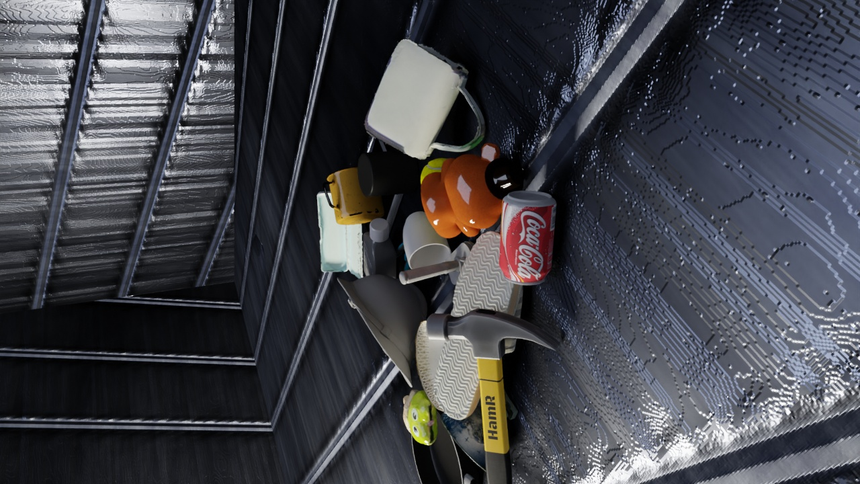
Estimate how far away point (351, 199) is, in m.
1.152
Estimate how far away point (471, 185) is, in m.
0.780
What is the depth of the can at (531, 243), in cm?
74.8
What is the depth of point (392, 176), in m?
1.077
